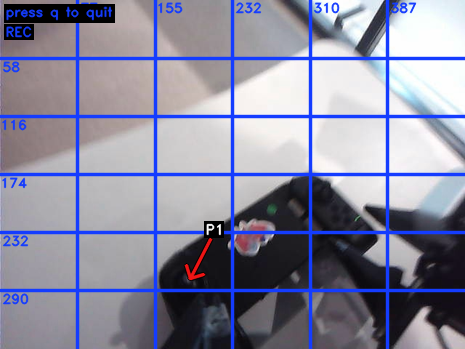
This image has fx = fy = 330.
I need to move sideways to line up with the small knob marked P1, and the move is 3.4cm to the left.
